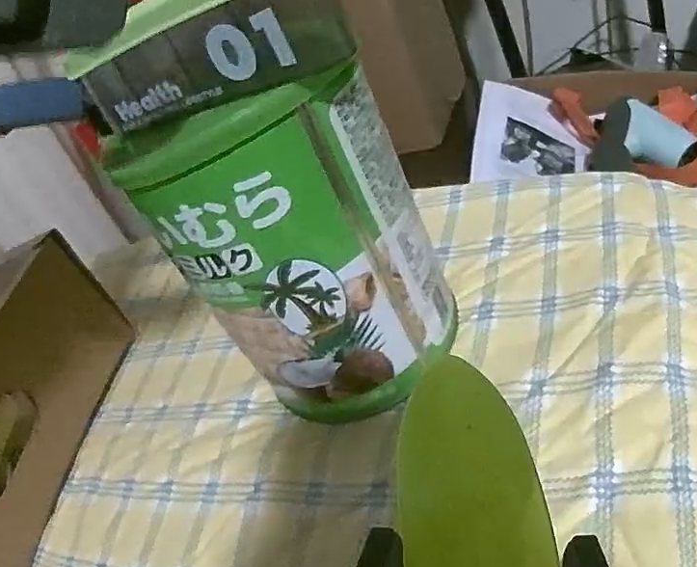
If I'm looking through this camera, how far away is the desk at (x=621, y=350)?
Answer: 21.7 cm
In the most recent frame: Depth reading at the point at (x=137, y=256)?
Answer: 46.9 cm
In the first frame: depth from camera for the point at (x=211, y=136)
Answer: 17.0 cm
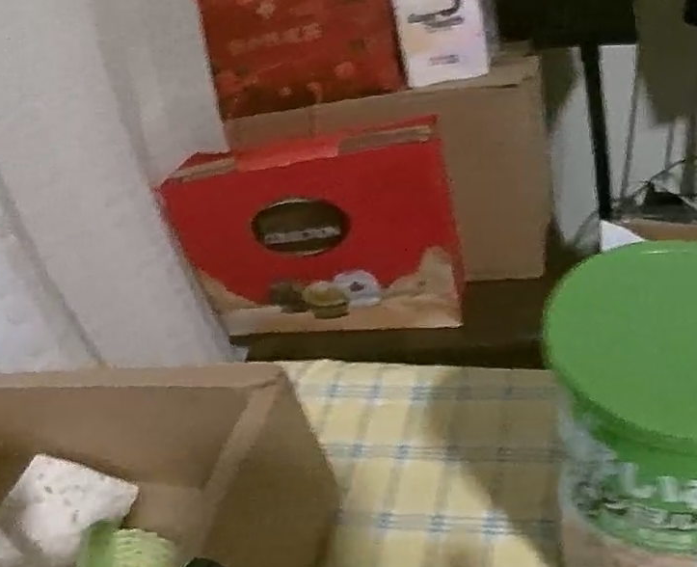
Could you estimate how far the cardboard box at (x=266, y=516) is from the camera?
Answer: 24.9 cm
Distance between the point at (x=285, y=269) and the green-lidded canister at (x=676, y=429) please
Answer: 59.6 cm
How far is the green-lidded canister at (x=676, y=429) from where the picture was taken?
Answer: 13.9 cm
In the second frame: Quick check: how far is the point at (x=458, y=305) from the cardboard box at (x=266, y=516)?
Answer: 46.8 cm
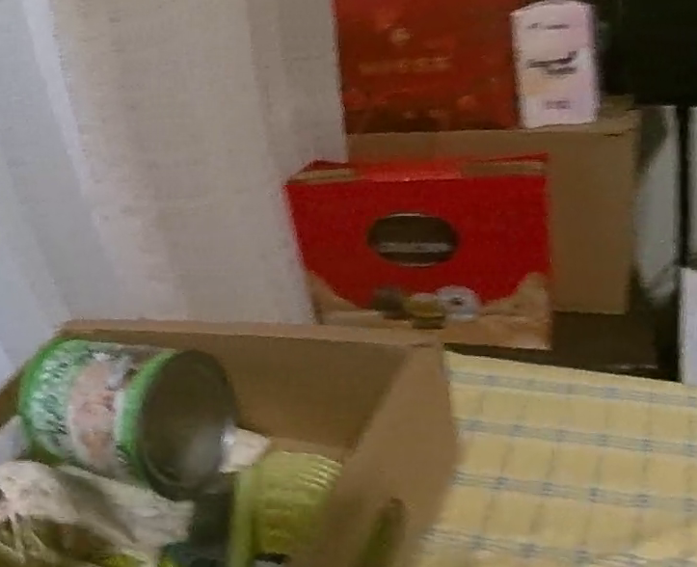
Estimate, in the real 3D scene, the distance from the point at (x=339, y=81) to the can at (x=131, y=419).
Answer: 56.0 cm
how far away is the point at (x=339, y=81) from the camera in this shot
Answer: 76.5 cm
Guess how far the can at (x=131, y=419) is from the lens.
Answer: 33.8 cm
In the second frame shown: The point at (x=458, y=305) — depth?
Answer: 68.0 cm
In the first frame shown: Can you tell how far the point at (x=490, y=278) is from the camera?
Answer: 28.5 cm
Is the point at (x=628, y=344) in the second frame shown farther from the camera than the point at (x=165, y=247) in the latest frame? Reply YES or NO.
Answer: NO
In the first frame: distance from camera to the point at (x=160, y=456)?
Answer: 29.1 cm
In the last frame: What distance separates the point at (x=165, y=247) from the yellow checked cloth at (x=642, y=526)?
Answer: 42.8 cm
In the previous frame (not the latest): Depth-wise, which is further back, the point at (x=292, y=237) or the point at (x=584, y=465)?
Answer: the point at (x=292, y=237)
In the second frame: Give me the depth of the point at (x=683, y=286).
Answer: 18.2 cm
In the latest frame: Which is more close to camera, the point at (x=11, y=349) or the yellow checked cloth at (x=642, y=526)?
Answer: the yellow checked cloth at (x=642, y=526)
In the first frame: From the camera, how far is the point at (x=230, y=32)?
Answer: 15.9 cm
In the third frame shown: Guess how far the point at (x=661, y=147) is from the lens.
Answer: 96.0 cm
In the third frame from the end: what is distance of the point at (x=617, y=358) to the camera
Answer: 21.5 cm
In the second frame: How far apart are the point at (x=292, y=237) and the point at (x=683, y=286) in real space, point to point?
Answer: 53.0 cm
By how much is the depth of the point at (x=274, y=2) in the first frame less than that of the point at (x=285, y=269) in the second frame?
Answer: 55.3 cm
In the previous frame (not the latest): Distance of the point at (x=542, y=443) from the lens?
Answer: 31.4 cm
